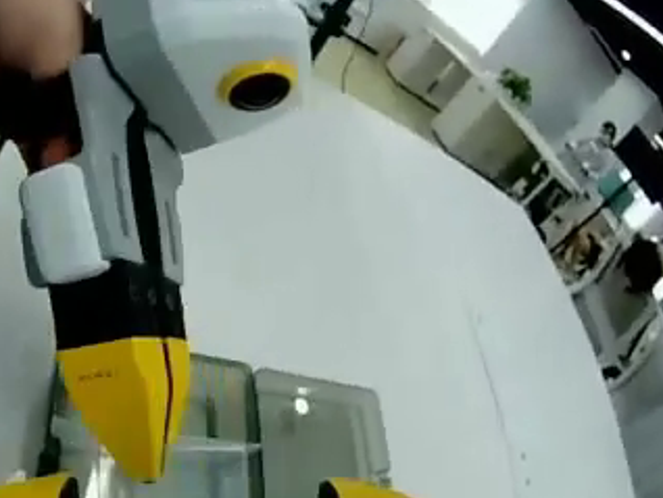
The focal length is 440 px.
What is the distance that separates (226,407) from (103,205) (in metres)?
0.191

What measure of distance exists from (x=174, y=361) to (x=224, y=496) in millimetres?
151

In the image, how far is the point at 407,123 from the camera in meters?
3.751

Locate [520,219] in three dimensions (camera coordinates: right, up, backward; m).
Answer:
(0.521, 0.085, -1.127)

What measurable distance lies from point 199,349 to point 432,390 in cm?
25.7

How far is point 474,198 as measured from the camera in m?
0.938

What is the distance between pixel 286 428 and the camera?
267 mm

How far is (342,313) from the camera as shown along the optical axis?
417 millimetres

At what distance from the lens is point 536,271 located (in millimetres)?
942

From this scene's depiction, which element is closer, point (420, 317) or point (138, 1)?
point (138, 1)

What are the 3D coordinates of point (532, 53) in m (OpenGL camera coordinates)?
(2.736, 2.452, -4.857)

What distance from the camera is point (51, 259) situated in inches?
3.89

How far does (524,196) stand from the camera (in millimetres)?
3743

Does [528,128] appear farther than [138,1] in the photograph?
Yes

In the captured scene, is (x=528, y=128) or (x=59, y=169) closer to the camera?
(x=59, y=169)

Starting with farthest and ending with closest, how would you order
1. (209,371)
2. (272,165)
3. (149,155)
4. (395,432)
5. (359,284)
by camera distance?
(272,165)
(359,284)
(395,432)
(209,371)
(149,155)

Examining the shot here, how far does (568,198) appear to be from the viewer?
12.384 feet

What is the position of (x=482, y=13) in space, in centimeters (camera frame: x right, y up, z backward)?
(199.3, 275.3, -454.9)

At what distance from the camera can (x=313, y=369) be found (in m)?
0.351

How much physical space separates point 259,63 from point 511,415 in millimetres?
531

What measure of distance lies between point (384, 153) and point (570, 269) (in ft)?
11.585

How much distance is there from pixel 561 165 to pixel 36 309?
4153 millimetres

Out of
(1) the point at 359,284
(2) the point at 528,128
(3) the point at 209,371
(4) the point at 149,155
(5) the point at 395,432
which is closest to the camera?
(4) the point at 149,155
